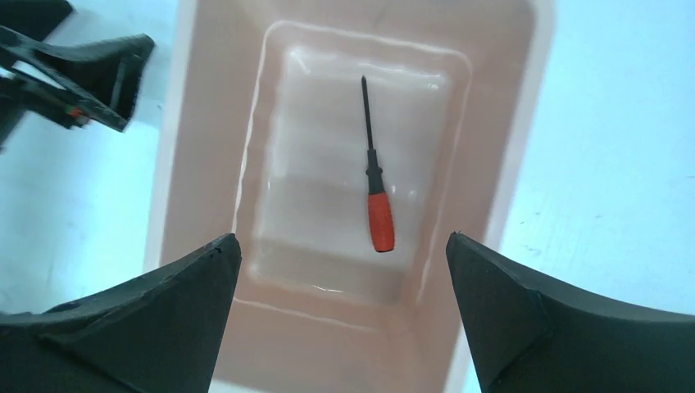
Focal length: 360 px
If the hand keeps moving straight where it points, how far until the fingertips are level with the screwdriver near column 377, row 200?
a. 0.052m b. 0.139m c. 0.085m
b.

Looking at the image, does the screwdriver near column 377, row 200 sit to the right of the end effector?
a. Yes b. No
a.

